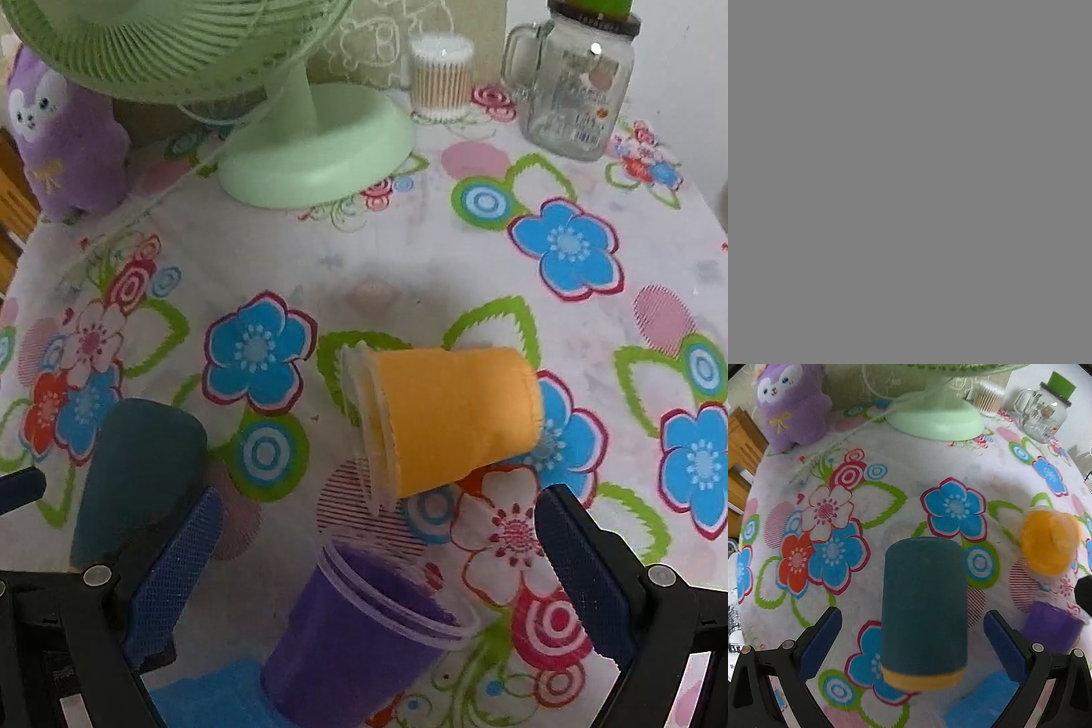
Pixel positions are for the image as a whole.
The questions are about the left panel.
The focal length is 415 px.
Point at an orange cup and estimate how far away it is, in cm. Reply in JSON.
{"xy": [448, 419], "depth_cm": 15.9}
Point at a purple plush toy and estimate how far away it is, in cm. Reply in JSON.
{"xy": [66, 130], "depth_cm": 24.1}
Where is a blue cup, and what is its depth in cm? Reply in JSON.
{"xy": [220, 714], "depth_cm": 12.4}
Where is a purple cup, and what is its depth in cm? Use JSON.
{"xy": [361, 639], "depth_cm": 12.5}
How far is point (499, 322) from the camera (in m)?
0.240
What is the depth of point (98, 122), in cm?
26.3
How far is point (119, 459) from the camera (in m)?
0.178
